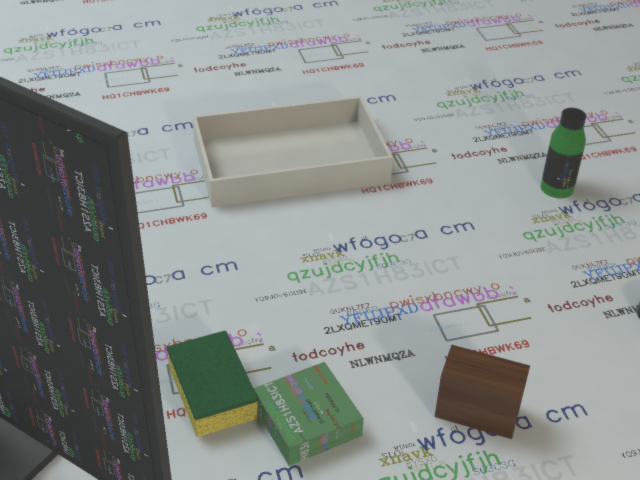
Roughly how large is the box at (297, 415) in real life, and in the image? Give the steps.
Actual size: about 8.4 cm
Endpoints: (267, 428), (347, 395)
Size in the image = sqrt((347 - 267)^2 + (428 - 395)^2) = 87 px
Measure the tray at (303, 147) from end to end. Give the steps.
Actual size: about 24.0 cm
Endpoints: (200, 161), (382, 137)
Size in the image = sqrt((382 - 200)^2 + (161 - 137)^2) = 184 px
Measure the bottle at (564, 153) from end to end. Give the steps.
Actual size: about 12.0 cm
Endpoints: (555, 197), (575, 108)
Size in the image = sqrt((575 - 555)^2 + (197 - 108)^2) = 91 px
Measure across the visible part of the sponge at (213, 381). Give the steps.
Actual size: about 6.7 cm
Endpoints: (180, 394), (244, 370)
Size in the image = sqrt((244 - 180)^2 + (394 - 370)^2) = 68 px
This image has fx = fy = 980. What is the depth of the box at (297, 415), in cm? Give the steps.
Depth = focal length * actual size / size in the image = 980 * 8.4 / 87 = 94.6 cm
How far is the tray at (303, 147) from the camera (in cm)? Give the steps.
Depth = focal length * actual size / size in the image = 980 * 24.0 / 184 = 127.8 cm
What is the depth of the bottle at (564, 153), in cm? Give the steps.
Depth = focal length * actual size / size in the image = 980 * 12.0 / 91 = 129.2 cm
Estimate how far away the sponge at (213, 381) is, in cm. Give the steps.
Depth = focal length * actual size / size in the image = 980 * 6.7 / 68 = 96.6 cm
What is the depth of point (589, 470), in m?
0.93
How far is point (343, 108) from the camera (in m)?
1.34
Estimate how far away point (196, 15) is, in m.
1.59
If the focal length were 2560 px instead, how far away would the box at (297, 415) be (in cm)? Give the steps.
Depth = focal length * actual size / size in the image = 2560 * 8.4 / 87 = 247.2 cm
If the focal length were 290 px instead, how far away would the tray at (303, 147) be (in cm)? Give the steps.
Depth = focal length * actual size / size in the image = 290 * 24.0 / 184 = 37.8 cm
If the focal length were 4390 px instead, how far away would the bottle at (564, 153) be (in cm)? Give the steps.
Depth = focal length * actual size / size in the image = 4390 * 12.0 / 91 = 578.9 cm
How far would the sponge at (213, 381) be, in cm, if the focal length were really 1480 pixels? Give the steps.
Depth = focal length * actual size / size in the image = 1480 * 6.7 / 68 = 145.8 cm
